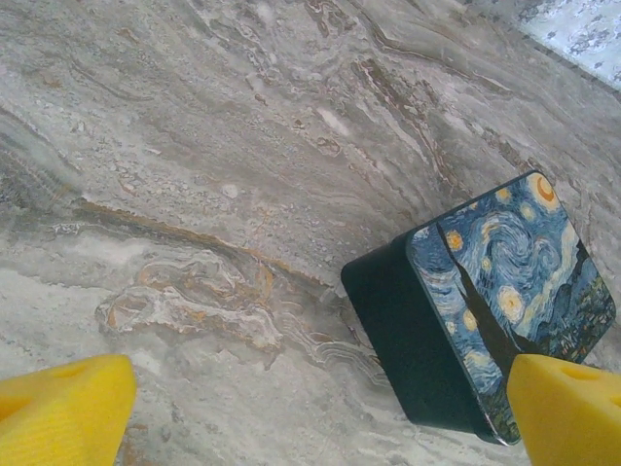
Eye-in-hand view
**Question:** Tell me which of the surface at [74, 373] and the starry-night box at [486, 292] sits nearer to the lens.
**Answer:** surface at [74, 373]

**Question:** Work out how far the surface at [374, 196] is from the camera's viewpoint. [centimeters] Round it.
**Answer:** 31

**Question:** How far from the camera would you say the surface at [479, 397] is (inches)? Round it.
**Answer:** 8

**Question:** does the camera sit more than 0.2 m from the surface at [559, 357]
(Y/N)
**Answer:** Y.

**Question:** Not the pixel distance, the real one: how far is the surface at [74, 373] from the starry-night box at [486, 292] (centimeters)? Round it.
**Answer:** 21

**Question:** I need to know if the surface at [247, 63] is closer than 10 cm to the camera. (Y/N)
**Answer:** N.

